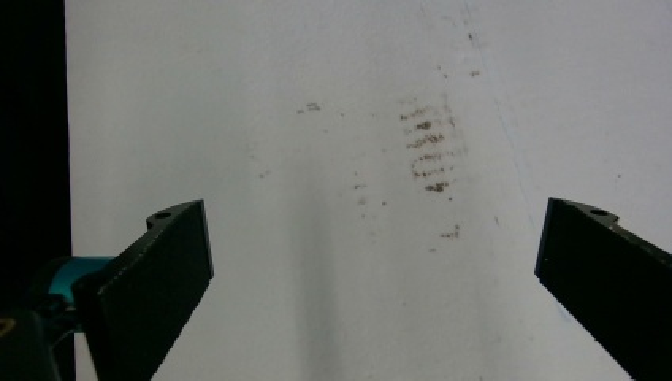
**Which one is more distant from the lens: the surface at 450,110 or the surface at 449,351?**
The surface at 450,110

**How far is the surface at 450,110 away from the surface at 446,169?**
~4.5 cm

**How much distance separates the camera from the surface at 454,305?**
~22.3 cm

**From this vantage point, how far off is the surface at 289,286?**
~21.7 cm

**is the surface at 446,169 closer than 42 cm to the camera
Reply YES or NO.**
YES

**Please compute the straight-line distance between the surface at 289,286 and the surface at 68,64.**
~21.6 cm

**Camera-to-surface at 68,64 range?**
~23.7 cm

